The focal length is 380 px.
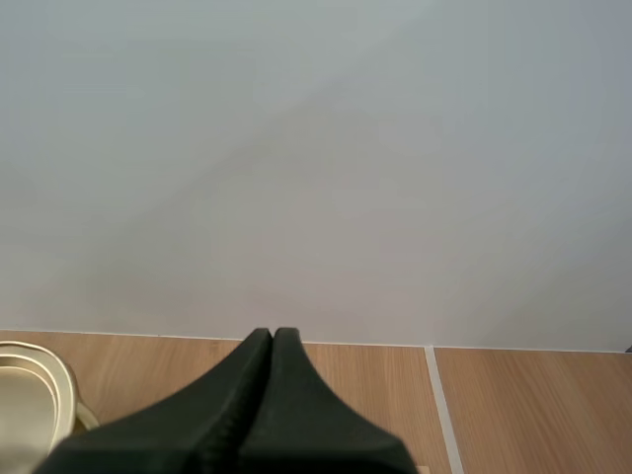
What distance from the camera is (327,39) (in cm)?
24.7

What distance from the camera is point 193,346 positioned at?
48.8 centimetres

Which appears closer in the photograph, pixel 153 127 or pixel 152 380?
pixel 153 127

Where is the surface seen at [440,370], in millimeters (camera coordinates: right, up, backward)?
(150, -160, -468)

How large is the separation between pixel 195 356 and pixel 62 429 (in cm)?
21.1

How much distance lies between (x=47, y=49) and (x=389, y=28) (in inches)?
9.03

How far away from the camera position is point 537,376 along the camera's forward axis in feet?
1.519

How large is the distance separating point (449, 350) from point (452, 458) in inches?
5.32

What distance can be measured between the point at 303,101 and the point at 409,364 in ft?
1.132

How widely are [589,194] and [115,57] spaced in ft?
1.271

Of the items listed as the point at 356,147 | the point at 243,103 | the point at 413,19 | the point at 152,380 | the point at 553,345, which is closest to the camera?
the point at 413,19

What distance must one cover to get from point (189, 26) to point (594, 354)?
579 mm

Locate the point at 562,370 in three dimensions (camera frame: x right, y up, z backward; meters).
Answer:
(0.302, -0.161, -0.470)

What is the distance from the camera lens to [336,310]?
44.8 centimetres

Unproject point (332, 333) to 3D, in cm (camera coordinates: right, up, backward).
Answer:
(1.7, -11.6, -48.1)

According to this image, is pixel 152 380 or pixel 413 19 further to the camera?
pixel 152 380

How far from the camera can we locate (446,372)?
466 mm

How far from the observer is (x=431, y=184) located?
1.059 feet

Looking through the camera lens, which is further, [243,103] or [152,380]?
[152,380]

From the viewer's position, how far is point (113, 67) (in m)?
0.264

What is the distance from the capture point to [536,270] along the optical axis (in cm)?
39.3

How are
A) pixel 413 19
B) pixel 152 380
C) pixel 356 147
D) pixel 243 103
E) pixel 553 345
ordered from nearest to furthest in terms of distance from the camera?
pixel 413 19 < pixel 243 103 < pixel 356 147 < pixel 152 380 < pixel 553 345

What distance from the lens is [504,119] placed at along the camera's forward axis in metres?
0.282
